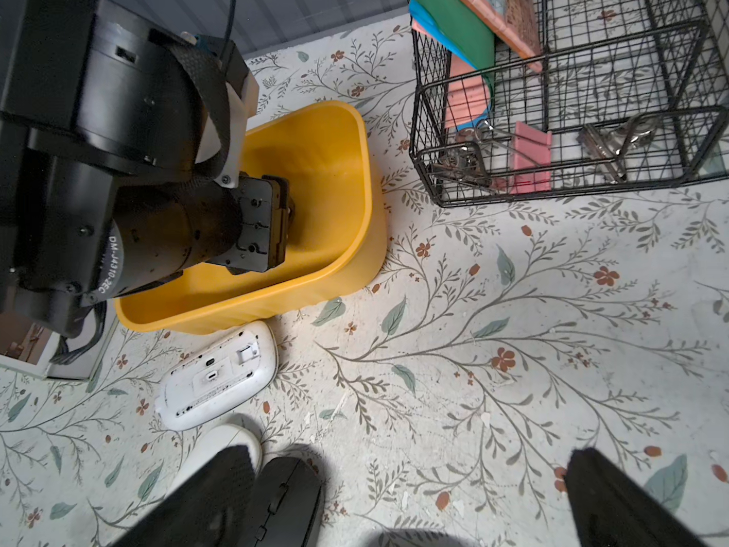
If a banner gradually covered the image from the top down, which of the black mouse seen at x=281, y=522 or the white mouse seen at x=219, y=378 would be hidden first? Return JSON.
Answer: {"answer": "the white mouse"}
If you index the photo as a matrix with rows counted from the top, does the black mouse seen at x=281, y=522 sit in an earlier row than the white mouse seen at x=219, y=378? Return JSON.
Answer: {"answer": "no"}
